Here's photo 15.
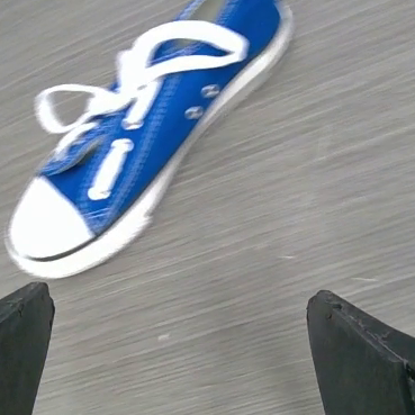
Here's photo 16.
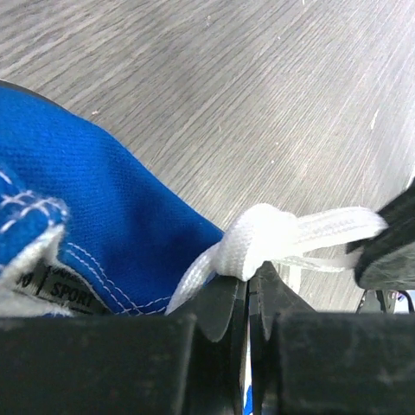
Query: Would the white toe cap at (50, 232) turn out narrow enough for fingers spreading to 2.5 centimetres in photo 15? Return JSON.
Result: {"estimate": false}
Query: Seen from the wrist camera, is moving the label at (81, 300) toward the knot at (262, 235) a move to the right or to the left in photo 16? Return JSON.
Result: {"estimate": "right"}
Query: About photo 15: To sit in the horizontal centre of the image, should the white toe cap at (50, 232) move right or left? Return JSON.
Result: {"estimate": "right"}
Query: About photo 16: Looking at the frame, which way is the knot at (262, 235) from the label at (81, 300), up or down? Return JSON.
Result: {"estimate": "up"}
